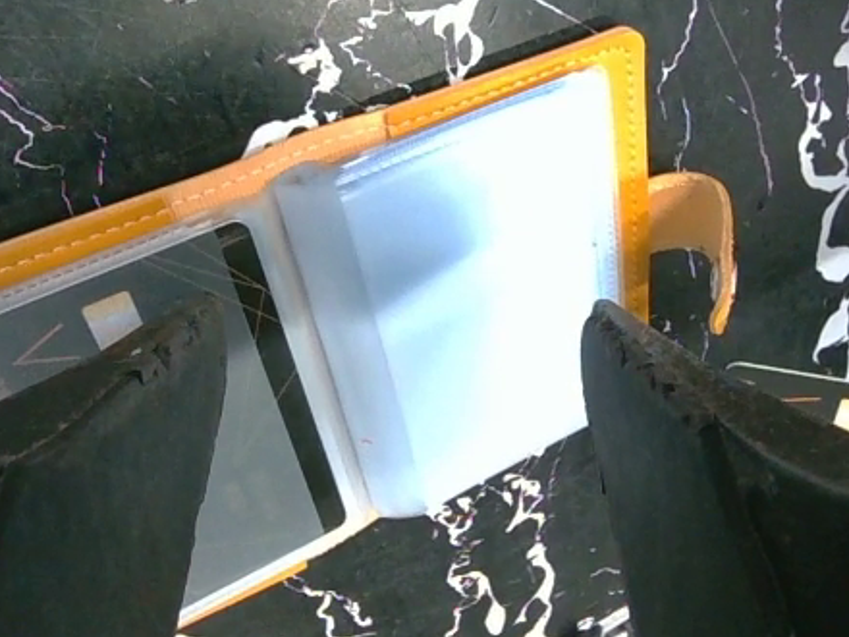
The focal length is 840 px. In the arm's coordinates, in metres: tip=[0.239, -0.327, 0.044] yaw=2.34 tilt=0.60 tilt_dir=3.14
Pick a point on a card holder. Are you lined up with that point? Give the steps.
Card holder: pixel (465, 213)
Where the gripper would land if lowered vertically: (364, 270)
Gap right in the image ≈ 0.023 m
Gap up in the image ≈ 0.007 m
Image right, in the arm's axes = (cos(yaw), sin(yaw)) = (cos(2.34), sin(2.34)) = (-0.696, 0.718)
Image up, in the arm's axes = (-sin(yaw), cos(yaw)) = (-0.718, -0.696)
Move = gap right × image right + gap up × image up = 0.023 × (-0.696, 0.718) + 0.007 × (-0.718, -0.696) = (-0.021, 0.012) m
Target = tip + move = (0.239, -0.327) + (-0.021, 0.012) = (0.218, -0.315) m
Distance to move = √((-0.021)² + 0.012²) = 0.024 m
Lined up (within 0.02 m)? 0.024 ≥ 0.02, so no
